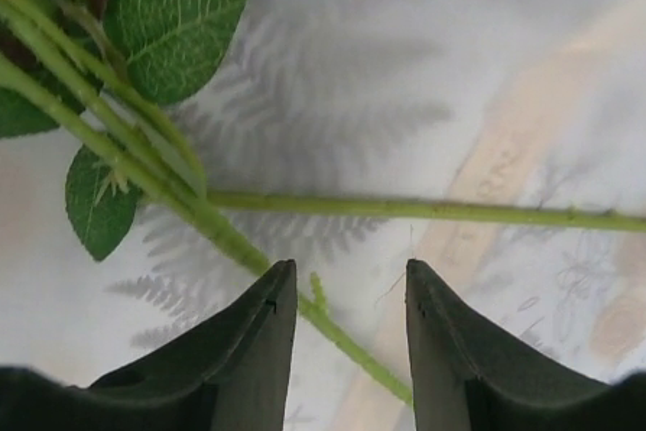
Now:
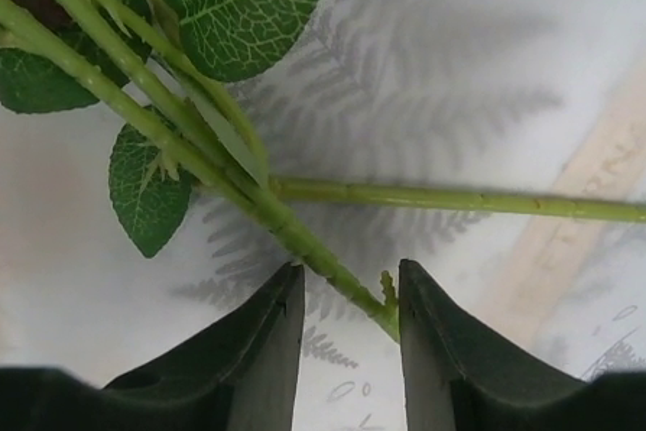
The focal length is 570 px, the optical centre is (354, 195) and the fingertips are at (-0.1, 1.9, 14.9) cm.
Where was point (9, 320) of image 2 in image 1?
out of view
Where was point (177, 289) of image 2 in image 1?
[115, 287]
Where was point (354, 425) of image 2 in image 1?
[287, 416]
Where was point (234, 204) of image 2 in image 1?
[176, 214]
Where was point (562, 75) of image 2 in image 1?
[449, 92]
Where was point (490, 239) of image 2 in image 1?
[398, 236]
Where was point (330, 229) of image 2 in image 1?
[253, 230]
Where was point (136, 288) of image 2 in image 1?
[79, 286]
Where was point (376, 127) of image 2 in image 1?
[289, 138]
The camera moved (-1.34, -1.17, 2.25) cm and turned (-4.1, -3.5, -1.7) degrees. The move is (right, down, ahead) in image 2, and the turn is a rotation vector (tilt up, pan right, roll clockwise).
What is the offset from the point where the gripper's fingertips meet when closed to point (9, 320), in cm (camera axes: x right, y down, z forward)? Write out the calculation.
In image 1: out of view, so can't triangulate
Depth ≈ 13.8 cm
Right of the camera ≈ -8.5 cm
Down from the camera ≈ 3.1 cm
Offset = (right, down, depth) - fingertips = (-8.5, 3.1, 13.8) - (-0.1, 1.9, 14.9) = (-8.4, 1.2, -1.1) cm
Between the fingers? no
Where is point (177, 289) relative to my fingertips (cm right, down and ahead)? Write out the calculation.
In image 1: (115, 287)
Lens distortion: small
Corrected for the turn = (115, 287) rotated by (4.1, 3.5, 1.7) degrees = (155, 238)
Disparity in y = 238 - 289 = -51 px
Pixels from centre = 238 - 195 = 43 px
Depth = (focal length * move down - pixels from centre * move ahead) / disparity = (570 * (-1.17) - 43 * 2.25) / (-51) = (-666.9 - 96.75) / (-51) = -763.65 / (-51) = 15.0 cm
Right of the camera = (x - centre x) * depth / focal length = (177 - 354) * 15.0 / 570 = -4.7 cm
Down from the camera = (y - centre y) * depth / focal length = (289 - 195) * 15.0 / 570 = 2.5 cm
Offset = (right, down, depth) - fingertips = (-4.7, 2.5, 15.0) - (-0.1, 1.9, 14.9) = (-4.6, 0.6, 0.1) cm
Between the fingers? maybe
